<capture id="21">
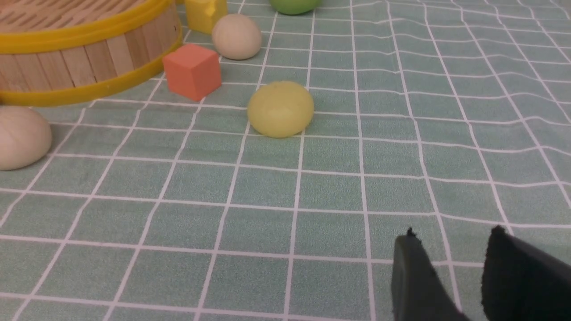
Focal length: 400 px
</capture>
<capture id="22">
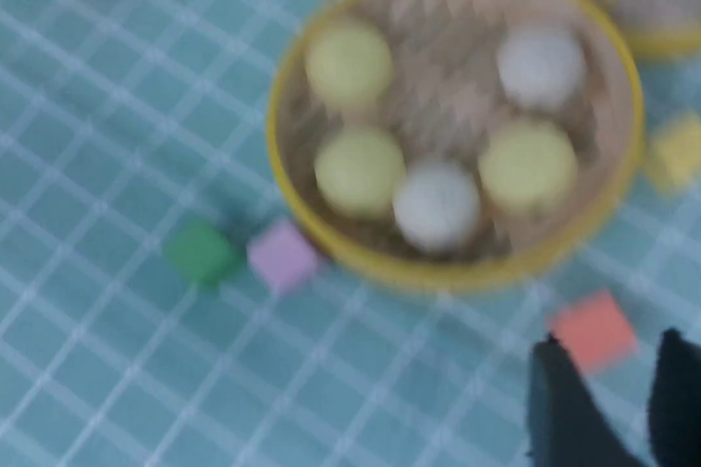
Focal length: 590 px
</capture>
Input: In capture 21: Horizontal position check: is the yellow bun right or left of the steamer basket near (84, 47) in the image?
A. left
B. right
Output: B. right
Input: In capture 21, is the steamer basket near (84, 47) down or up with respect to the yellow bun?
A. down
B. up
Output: B. up
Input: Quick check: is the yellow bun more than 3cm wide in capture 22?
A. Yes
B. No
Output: A. Yes
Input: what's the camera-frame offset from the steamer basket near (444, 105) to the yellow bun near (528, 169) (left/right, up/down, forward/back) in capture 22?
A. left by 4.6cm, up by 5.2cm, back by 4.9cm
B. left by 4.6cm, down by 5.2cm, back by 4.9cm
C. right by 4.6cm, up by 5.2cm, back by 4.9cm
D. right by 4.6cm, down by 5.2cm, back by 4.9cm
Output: D. right by 4.6cm, down by 5.2cm, back by 4.9cm
